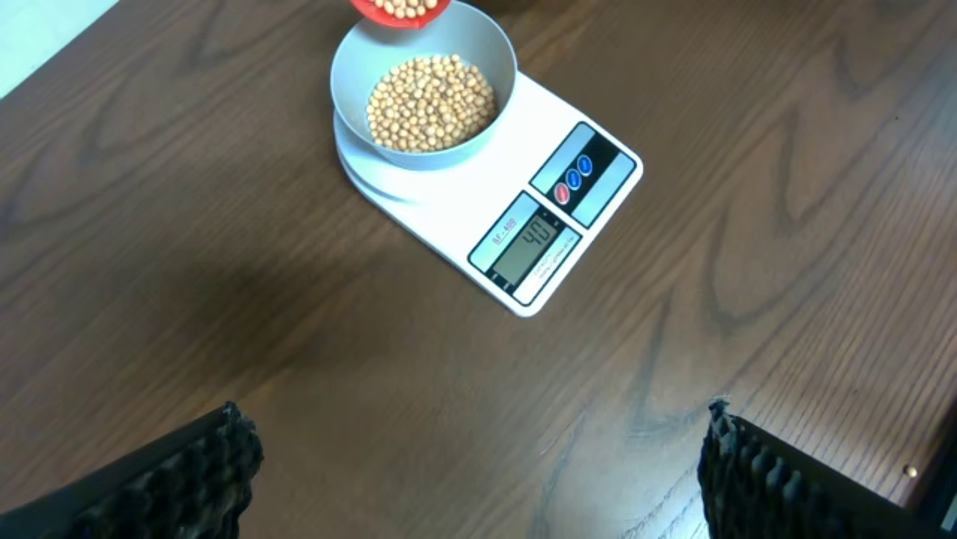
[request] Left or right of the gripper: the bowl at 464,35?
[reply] left
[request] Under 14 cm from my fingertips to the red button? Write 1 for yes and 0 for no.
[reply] 0
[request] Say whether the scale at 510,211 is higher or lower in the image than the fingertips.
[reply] higher
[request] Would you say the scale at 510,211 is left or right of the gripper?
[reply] right
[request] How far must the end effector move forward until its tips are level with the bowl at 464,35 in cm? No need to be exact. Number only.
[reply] 31
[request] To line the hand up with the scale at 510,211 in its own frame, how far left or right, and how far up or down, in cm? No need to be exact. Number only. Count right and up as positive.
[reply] 2, -4
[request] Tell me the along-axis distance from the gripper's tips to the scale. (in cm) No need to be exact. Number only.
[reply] 26
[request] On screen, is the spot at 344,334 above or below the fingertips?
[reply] above
